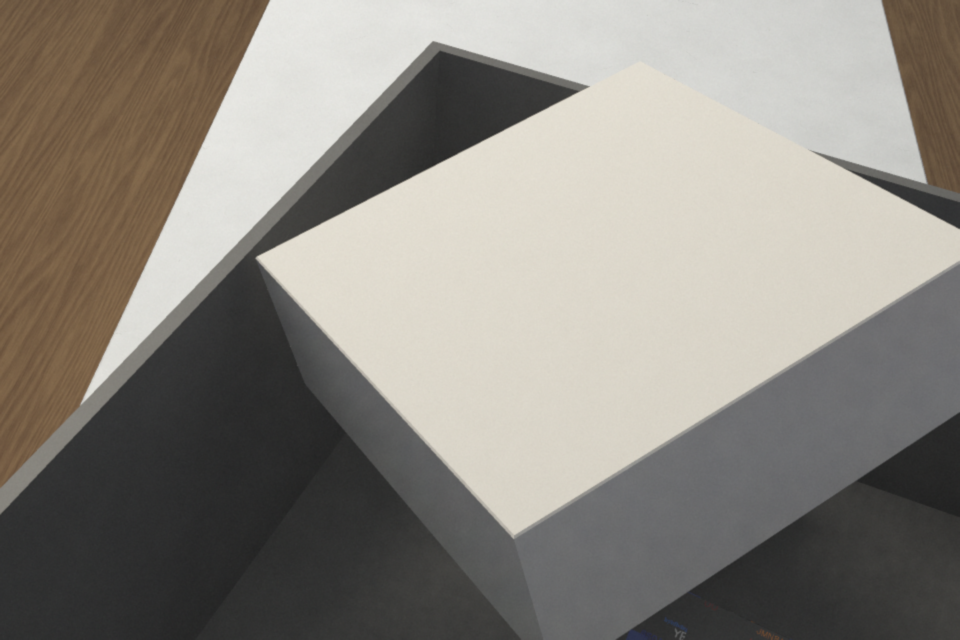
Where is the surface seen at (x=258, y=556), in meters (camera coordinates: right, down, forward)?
(-0.126, 0.135, 0.774)

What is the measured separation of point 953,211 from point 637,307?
258mm

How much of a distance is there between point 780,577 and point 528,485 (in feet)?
1.18

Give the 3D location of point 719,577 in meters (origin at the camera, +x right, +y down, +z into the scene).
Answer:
(0.139, 0.149, 0.788)

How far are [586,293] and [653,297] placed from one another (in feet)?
0.09

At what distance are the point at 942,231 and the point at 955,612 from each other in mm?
327

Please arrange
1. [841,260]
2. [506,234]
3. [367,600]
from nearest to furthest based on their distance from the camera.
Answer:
[841,260], [506,234], [367,600]

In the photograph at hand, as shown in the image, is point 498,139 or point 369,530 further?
point 369,530

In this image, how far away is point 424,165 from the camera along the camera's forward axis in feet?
2.72

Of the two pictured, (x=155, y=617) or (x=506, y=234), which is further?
(x=155, y=617)

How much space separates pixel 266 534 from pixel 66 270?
158.5 centimetres

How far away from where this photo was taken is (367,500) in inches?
31.94

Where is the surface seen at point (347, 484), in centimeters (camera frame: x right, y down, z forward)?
(-8.0, 9.9, 82.0)

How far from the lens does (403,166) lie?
2.604ft

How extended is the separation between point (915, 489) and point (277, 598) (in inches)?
15.52

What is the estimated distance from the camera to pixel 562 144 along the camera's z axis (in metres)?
0.65

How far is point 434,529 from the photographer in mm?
578

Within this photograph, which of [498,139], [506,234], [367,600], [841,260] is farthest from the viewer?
[367,600]

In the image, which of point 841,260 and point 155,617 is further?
point 155,617

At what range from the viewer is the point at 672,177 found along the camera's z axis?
0.61m

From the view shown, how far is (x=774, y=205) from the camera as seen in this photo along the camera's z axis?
58.0 centimetres

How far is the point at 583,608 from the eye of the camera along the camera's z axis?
0.50 metres

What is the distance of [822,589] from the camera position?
78.7 cm
